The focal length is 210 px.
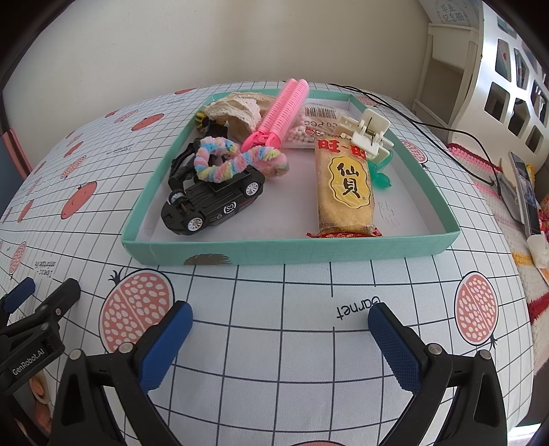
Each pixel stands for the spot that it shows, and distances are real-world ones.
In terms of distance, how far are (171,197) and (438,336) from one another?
7.81 inches

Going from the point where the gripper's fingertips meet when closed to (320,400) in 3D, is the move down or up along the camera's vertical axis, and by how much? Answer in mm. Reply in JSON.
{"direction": "down", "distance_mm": 43}

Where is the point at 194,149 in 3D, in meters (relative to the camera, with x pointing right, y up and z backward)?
(-0.077, 0.086, -0.170)

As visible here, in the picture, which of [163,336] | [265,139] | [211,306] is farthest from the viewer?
[265,139]

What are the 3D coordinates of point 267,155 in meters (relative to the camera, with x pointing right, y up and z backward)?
(-0.006, 0.054, -0.124)

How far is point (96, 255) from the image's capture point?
0.131 meters

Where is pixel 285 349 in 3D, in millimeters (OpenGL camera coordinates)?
(4, -56, -100)

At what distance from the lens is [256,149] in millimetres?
120

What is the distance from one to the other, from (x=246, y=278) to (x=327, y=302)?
0.161ft

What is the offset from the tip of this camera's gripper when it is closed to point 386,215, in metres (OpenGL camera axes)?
(0.085, 0.058, -0.021)

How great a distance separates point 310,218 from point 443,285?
0.112 m

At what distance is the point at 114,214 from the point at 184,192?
0.324 ft

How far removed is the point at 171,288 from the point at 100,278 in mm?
71

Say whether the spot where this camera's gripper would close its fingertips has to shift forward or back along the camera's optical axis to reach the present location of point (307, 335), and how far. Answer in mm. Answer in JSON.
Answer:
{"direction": "back", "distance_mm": 25}

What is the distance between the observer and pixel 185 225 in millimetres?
115

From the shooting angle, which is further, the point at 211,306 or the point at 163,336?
the point at 211,306

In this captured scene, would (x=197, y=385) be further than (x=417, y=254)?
No

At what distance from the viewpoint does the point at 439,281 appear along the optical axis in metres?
0.119

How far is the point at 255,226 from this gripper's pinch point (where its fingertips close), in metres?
0.052

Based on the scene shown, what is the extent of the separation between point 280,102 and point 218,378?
219 mm

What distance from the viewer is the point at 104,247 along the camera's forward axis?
136 mm

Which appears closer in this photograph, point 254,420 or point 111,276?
point 254,420

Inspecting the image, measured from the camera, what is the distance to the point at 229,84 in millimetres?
394

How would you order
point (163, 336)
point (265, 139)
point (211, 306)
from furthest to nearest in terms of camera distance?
point (265, 139)
point (211, 306)
point (163, 336)

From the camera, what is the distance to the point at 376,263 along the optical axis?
0.421 feet

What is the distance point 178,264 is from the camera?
0.122 m

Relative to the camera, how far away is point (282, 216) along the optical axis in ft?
0.487
